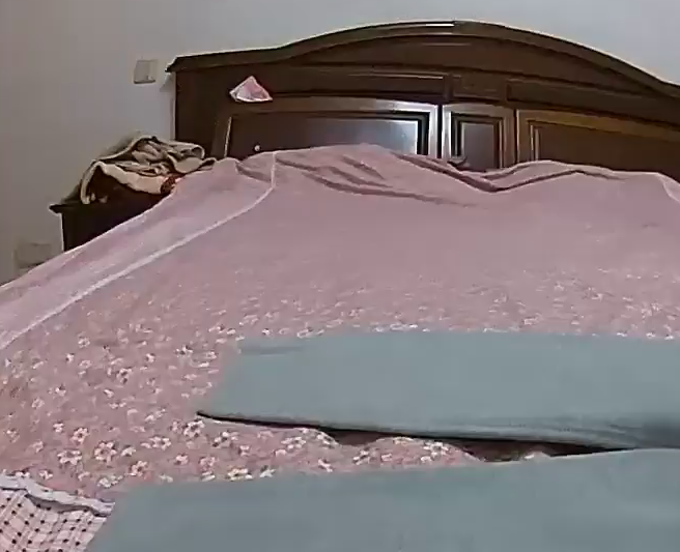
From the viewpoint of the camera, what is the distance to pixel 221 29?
234.5 cm

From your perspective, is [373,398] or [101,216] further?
[101,216]

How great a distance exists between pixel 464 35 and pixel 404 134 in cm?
44.7

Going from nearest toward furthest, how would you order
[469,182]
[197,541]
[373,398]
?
[197,541]
[373,398]
[469,182]

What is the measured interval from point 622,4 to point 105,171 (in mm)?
1953

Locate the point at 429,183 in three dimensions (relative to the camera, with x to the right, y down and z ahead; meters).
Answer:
(0.260, -0.284, 1.915)

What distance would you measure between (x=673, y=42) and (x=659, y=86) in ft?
0.674

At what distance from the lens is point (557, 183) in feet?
6.397

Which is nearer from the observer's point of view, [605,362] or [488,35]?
[605,362]

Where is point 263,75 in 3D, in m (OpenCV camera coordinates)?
(-0.313, -0.786, 2.380)

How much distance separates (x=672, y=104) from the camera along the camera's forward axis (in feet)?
7.194

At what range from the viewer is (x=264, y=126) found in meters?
2.410

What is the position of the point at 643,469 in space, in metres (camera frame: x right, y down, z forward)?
(0.143, 0.088, 0.266)

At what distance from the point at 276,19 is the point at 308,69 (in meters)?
0.250

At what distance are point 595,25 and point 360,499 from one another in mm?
2412

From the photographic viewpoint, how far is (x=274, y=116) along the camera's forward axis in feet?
7.889

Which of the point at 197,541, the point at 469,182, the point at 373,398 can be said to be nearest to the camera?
the point at 197,541

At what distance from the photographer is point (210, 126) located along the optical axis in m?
2.423

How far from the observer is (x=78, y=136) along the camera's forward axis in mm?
2427

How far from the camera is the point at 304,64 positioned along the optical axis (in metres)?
2.367

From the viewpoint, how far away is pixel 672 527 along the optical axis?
0.226 meters

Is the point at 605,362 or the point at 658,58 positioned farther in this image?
the point at 658,58
